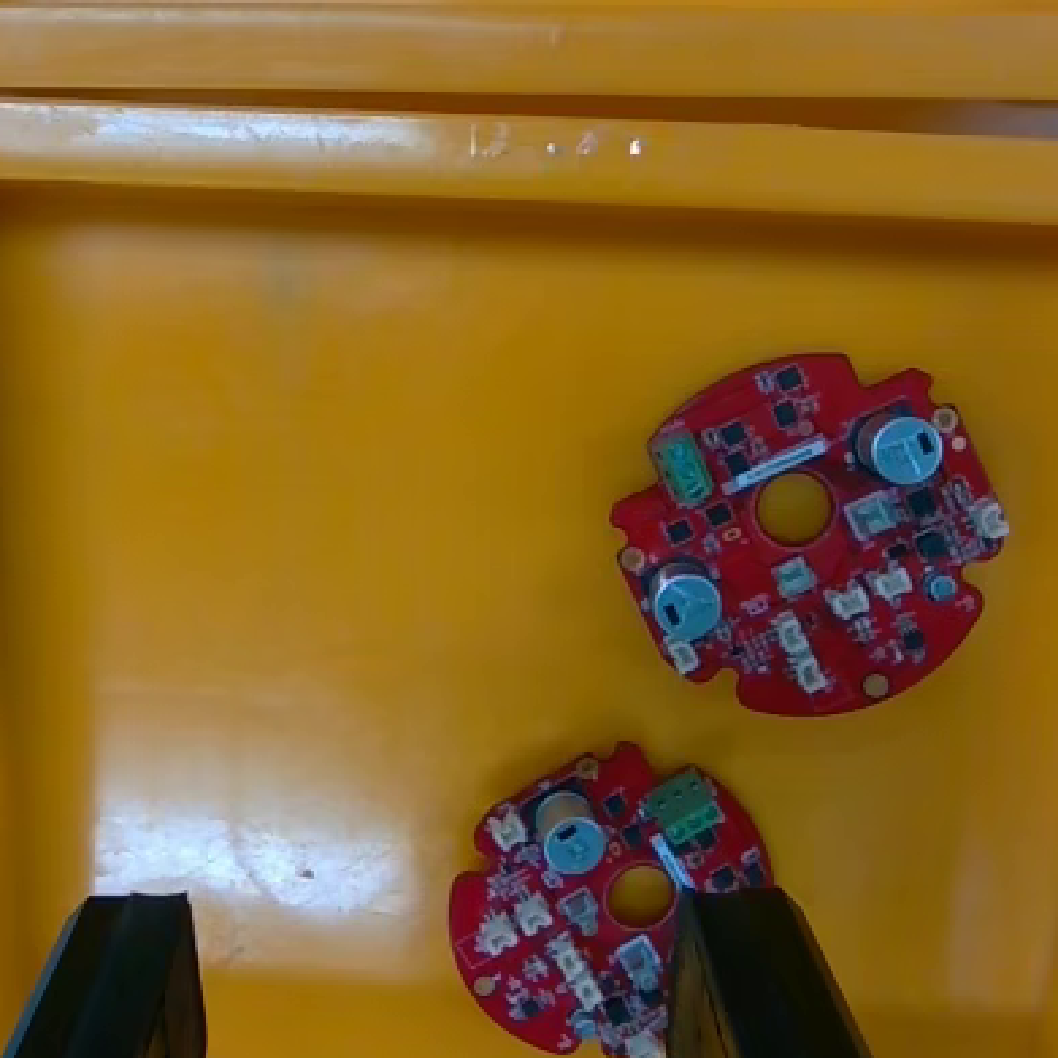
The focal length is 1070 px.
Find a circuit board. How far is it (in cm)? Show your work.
Position in the image: (886, 591)
Endpoints: (731, 376), (891, 695)
Apparent size = sqrt((891 - 731)^2 + (695 - 376)^2) = 357 px
Actual size ≈ 9.0 cm
Depth = focal length * actual size / apparent size = 1070 * 9.0 / 357 = 27.0 cm
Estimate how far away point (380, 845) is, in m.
0.30
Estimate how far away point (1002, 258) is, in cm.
25.7
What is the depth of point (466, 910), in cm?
28.9
